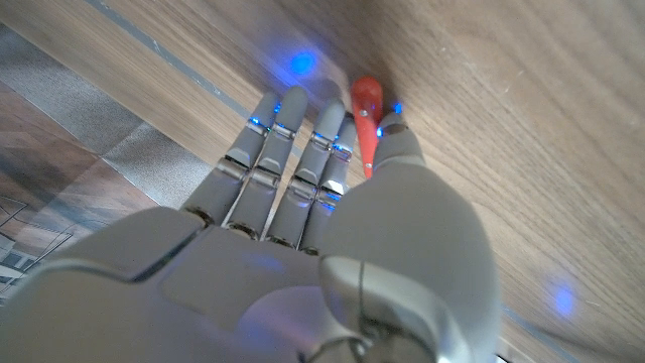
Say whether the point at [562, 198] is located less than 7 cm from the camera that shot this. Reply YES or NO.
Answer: NO
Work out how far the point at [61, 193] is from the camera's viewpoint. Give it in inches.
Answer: 13.8 in
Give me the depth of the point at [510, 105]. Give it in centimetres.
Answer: 10.7 cm
